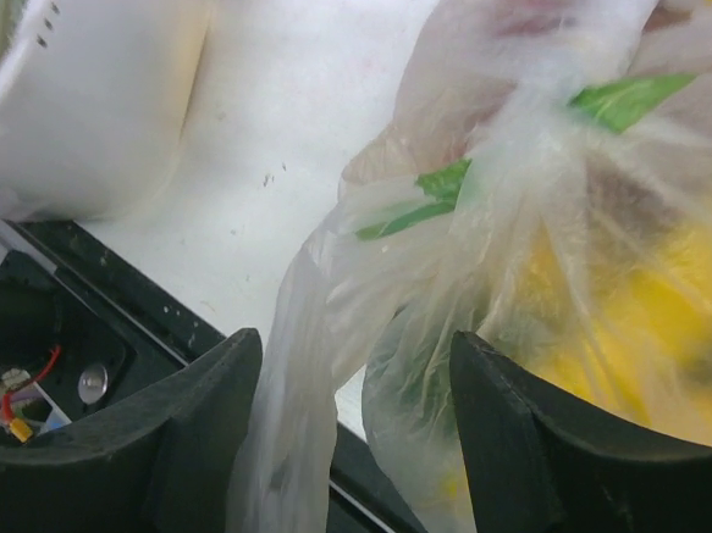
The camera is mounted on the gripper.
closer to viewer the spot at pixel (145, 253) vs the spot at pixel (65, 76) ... The spot at pixel (65, 76)
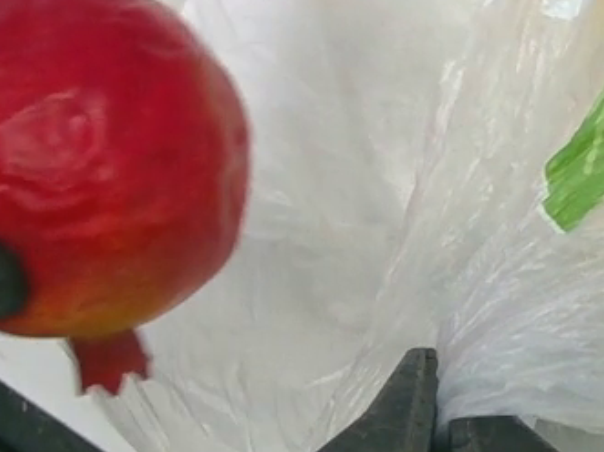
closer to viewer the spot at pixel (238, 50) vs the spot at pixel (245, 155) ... The spot at pixel (245, 155)
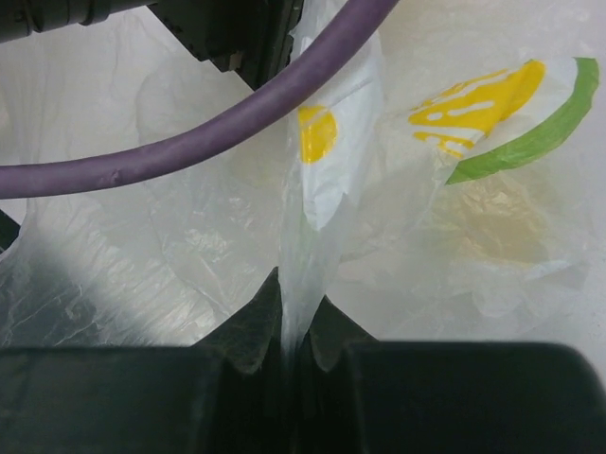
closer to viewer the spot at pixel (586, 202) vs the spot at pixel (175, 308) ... The spot at pixel (586, 202)
